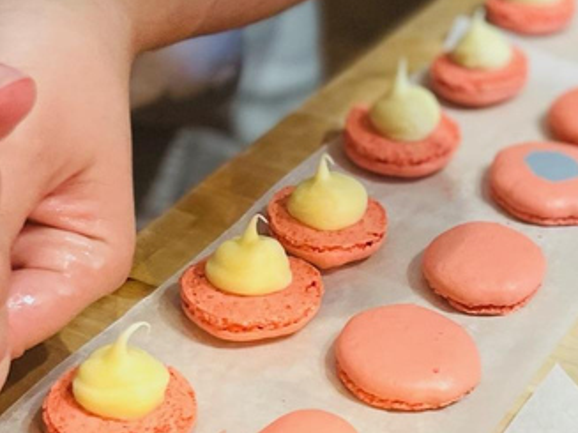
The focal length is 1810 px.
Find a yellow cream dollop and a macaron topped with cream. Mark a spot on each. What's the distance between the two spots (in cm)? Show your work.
Yellow cream dollop: pixel (121, 380), depth ≈ 54.6 cm
Macaron topped with cream: pixel (119, 409), depth ≈ 54.2 cm
Difference in the image plane ≈ 0.8 cm
Depth difference = 54.6 - 54.2 = 0.4 cm
Distance = √(difference in the image plane² + depth difference²) = √(0.8² + 0.4²) = 0.9 cm
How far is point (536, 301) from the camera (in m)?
0.626
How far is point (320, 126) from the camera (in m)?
0.721
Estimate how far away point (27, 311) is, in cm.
54.1
